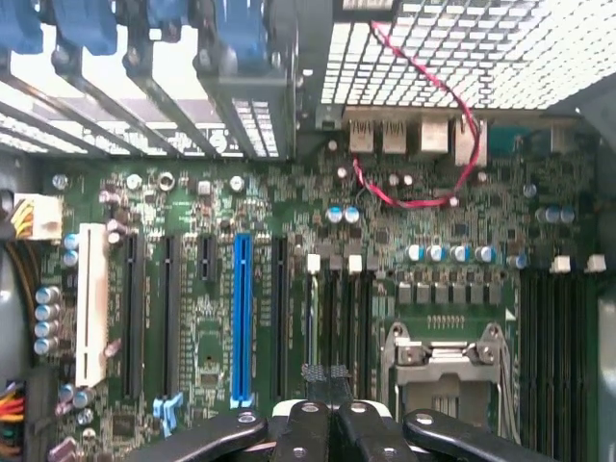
camera depth of the motherboard at (463,289): 21.3 cm
sensor-to-spot at (160,256) distance: 21.4 cm
distance the spot at (183,181) to the motherboard at (463,289): 17.0 cm
distance camera to the spot at (532,216): 22.1 cm
farther from camera (the spot at (480,75) vs the spot at (527,271)): the spot at (527,271)
distance from camera to the spot at (595,374): 22.0 cm
